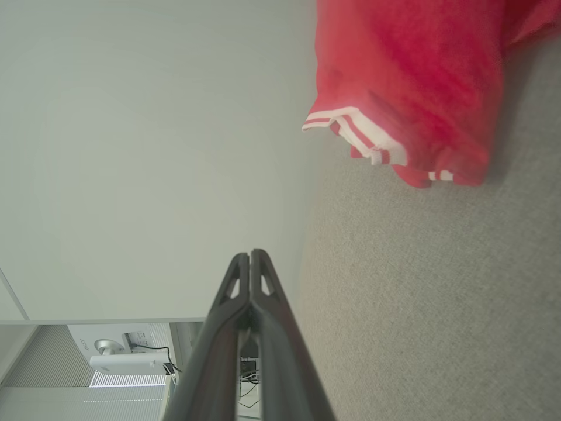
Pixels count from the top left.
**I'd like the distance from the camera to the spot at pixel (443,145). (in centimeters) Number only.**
14.7

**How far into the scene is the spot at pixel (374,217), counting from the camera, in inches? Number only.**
10.0

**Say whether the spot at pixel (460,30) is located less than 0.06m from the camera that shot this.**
no

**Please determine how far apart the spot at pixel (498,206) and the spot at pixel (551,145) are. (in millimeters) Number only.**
34

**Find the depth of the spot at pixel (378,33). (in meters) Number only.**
0.158

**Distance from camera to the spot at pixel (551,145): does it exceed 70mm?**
yes

